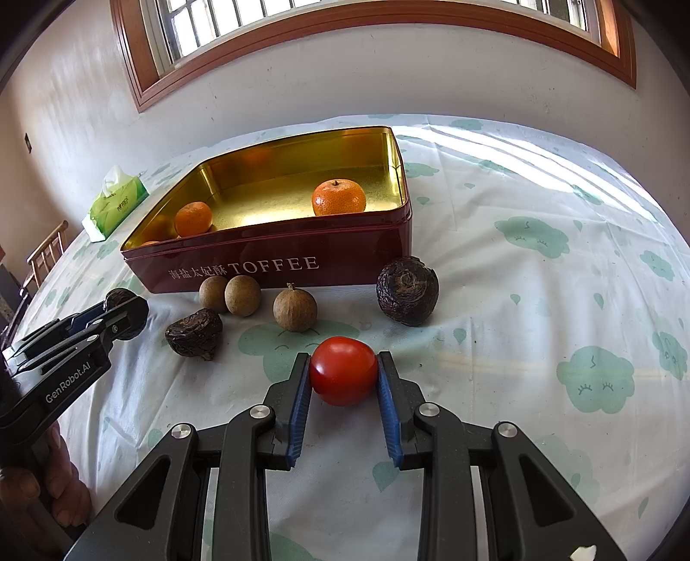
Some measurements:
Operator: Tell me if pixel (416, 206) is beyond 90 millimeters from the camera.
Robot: Yes.
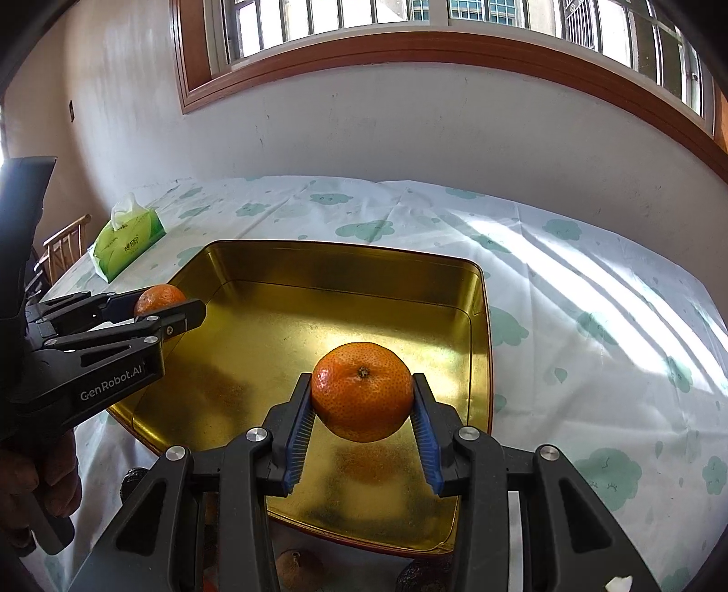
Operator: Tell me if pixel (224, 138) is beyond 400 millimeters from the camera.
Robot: Yes.
